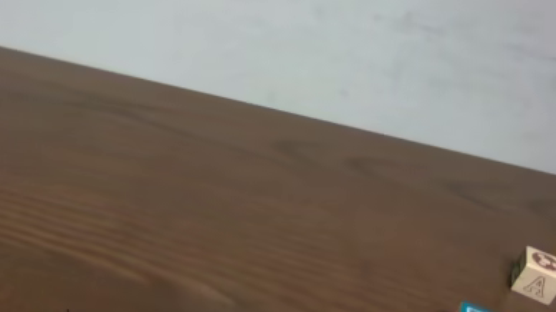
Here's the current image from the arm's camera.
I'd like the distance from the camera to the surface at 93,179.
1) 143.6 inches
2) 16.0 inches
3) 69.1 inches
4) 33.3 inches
2

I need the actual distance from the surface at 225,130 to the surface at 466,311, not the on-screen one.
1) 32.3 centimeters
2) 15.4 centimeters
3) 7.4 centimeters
1

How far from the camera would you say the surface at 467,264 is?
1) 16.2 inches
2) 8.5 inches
1

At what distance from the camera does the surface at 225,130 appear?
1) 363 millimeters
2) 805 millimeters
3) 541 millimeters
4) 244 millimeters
3

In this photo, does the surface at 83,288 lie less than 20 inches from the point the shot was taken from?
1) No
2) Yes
2

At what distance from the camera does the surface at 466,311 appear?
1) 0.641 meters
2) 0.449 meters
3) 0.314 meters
3

